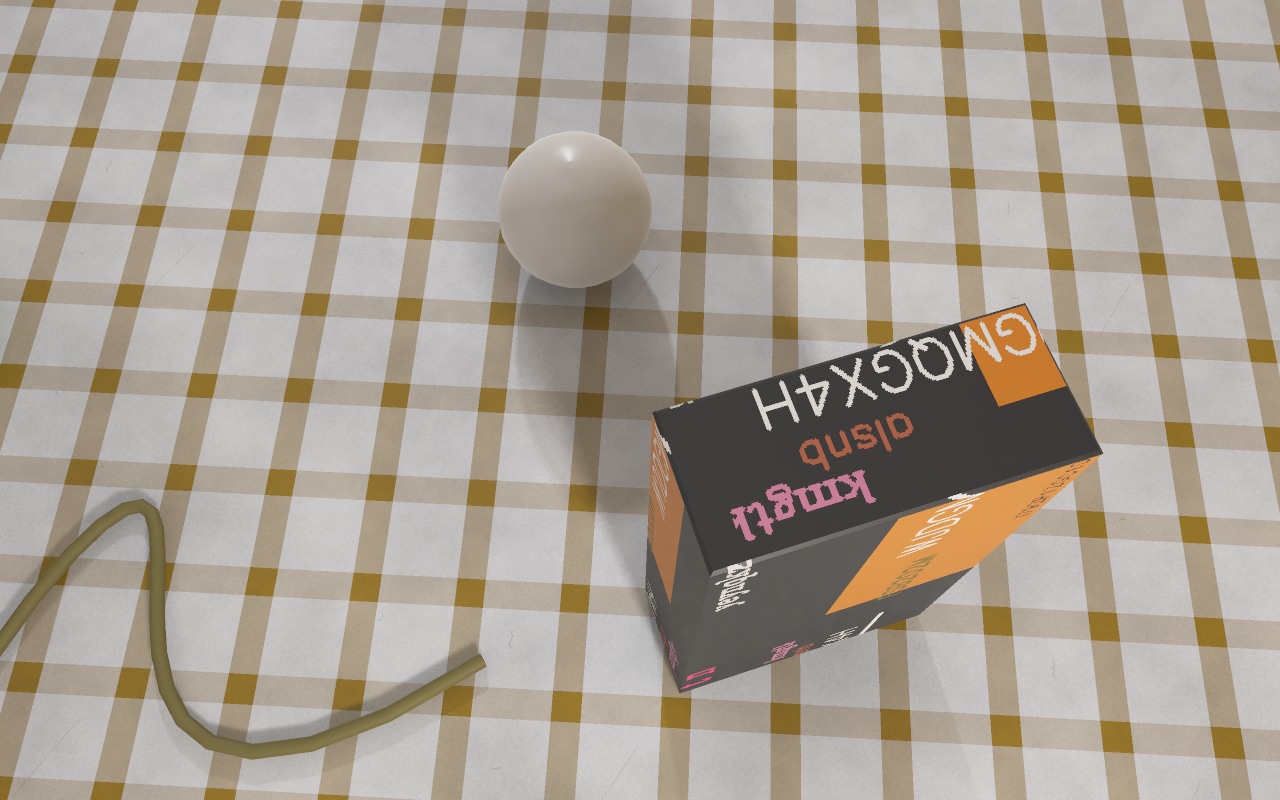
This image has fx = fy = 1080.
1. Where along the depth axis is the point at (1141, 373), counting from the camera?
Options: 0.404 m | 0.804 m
0.404 m
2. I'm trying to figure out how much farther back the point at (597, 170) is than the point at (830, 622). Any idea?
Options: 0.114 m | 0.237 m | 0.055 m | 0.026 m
0.055 m
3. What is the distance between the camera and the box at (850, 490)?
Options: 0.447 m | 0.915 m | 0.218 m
0.218 m
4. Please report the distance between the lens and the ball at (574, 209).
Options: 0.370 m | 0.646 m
0.370 m
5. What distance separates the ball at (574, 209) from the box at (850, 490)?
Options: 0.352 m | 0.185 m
0.185 m
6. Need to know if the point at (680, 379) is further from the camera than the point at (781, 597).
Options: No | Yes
Yes
